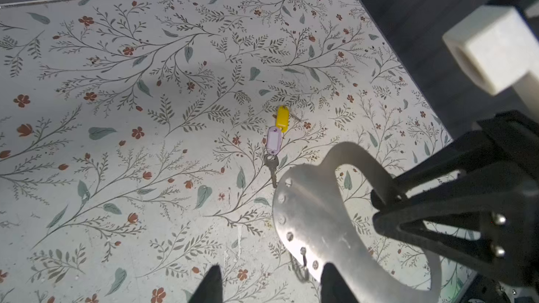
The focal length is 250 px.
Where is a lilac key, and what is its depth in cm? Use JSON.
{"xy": [274, 137], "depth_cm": 42.1}
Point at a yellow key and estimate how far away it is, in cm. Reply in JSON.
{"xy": [284, 113], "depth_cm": 44.4}
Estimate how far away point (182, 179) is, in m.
0.353
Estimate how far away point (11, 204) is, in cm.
28.2
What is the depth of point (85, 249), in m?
0.290
